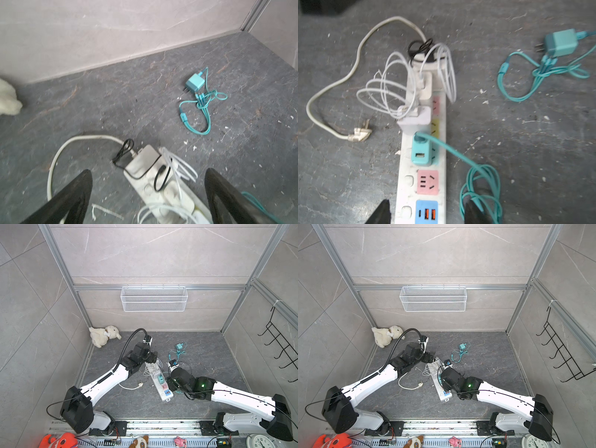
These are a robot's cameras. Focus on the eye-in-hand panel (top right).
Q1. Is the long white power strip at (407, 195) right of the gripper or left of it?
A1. left

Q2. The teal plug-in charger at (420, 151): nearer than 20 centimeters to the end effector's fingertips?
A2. Yes.

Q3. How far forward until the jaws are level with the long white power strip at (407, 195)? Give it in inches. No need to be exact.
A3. 4

